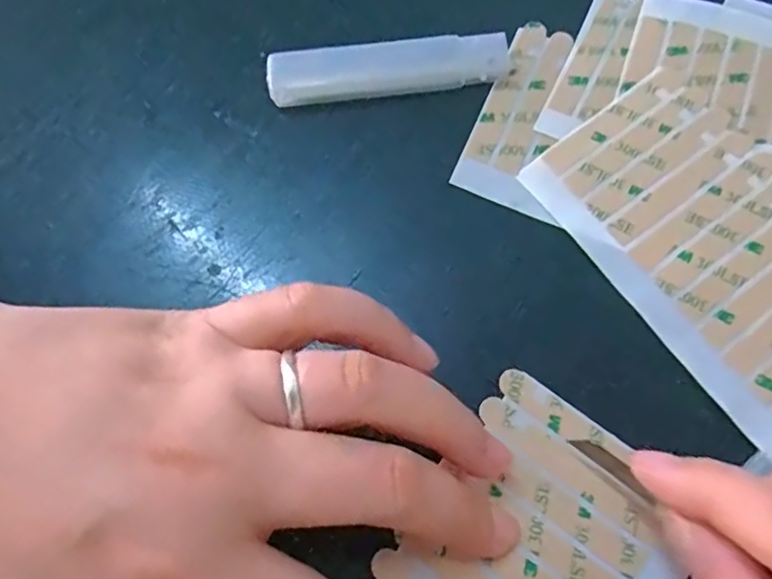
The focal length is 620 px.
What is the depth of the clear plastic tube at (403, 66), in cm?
21.8
